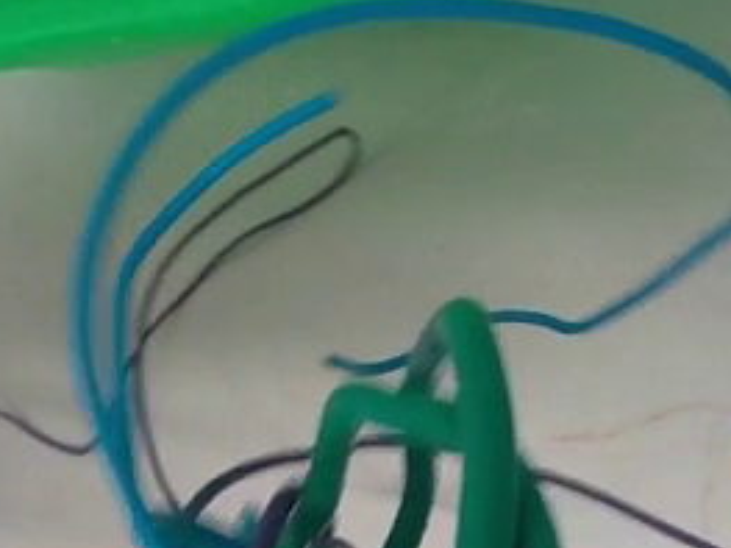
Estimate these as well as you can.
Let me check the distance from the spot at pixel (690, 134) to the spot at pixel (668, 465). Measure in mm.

72

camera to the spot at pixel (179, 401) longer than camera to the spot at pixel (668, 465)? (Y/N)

Y

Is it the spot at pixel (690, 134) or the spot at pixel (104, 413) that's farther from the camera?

spot at pixel (104, 413)

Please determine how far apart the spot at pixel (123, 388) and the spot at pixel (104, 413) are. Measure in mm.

11

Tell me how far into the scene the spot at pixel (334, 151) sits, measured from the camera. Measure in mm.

296

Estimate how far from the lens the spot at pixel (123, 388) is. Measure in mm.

330

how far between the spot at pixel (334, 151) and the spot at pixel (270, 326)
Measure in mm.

50

